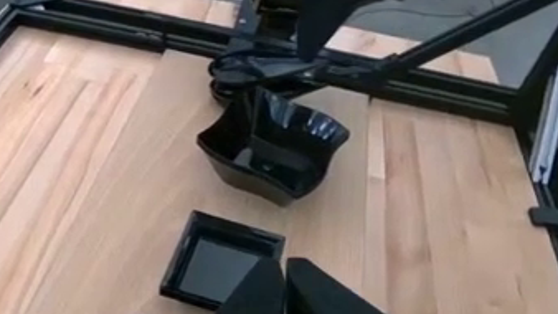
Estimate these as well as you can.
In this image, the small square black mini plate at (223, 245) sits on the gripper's left.
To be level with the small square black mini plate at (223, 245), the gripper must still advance 20.6 centimeters.
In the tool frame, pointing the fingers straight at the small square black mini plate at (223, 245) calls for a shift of 1.9 centimeters to the left and 8.9 centimeters down.
